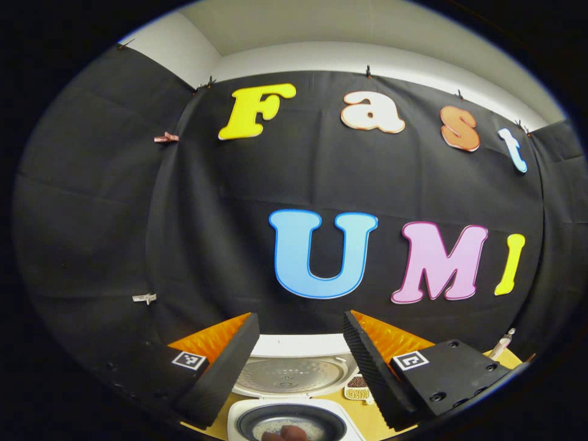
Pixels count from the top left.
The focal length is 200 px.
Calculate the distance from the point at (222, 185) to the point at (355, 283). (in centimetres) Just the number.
56.2
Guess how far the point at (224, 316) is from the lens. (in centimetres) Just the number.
57.6
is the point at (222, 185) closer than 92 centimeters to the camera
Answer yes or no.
yes
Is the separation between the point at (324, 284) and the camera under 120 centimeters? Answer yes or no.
yes
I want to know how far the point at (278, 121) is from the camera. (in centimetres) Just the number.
62.5
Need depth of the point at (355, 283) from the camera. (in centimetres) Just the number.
52.8
